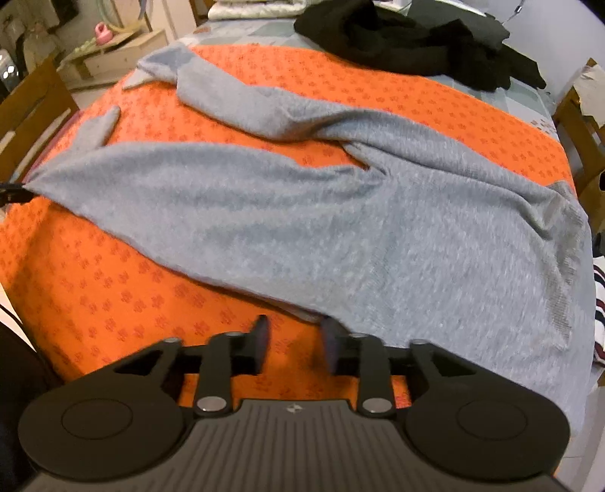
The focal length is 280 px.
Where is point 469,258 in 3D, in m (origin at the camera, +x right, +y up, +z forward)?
(0.139, -0.003, 0.195)

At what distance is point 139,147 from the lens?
254 millimetres

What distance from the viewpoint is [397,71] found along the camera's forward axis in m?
0.319

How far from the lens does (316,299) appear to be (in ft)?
0.617

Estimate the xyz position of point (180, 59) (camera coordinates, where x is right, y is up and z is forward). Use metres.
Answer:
(-0.189, 0.318, 0.352)

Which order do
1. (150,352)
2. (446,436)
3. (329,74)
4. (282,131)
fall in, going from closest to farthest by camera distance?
(446,436) → (150,352) → (282,131) → (329,74)

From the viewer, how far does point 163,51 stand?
335 mm

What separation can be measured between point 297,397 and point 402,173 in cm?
19.6

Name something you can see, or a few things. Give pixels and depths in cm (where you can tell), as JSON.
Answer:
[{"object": "striped garment", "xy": [599, 303]}, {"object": "grey knit garment", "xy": [303, 212], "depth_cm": 21.9}, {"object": "orange patterned table cover", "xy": [114, 295], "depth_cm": 20.7}]

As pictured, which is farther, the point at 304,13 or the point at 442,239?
the point at 304,13

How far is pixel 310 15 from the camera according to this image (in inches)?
13.57

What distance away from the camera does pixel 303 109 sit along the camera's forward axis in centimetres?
25.4

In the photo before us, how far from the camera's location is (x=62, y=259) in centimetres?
22.8

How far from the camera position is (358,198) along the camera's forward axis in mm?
219

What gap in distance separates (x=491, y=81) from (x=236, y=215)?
432 mm

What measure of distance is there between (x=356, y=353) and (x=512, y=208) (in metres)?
0.232

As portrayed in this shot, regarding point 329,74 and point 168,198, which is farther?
point 329,74

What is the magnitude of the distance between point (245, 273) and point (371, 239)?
3.77 inches
